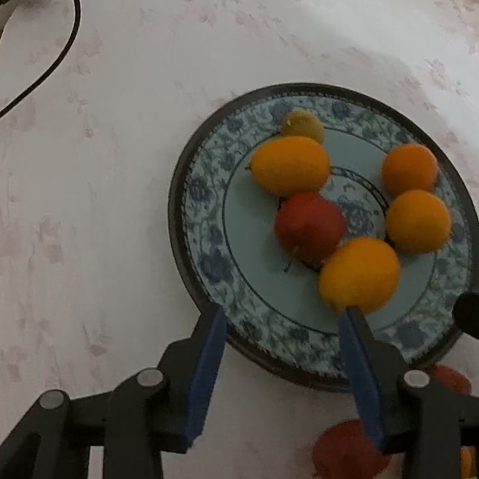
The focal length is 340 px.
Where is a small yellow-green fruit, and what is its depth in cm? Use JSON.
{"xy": [301, 124], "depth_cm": 17.7}
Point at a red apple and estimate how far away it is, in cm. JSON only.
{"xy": [308, 226], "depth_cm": 14.6}
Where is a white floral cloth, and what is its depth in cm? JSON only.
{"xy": [100, 181], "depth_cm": 16.4}
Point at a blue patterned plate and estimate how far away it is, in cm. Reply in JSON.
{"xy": [456, 275], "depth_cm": 17.4}
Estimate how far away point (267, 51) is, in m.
0.236
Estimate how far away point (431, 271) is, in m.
0.178
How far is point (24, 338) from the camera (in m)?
0.122
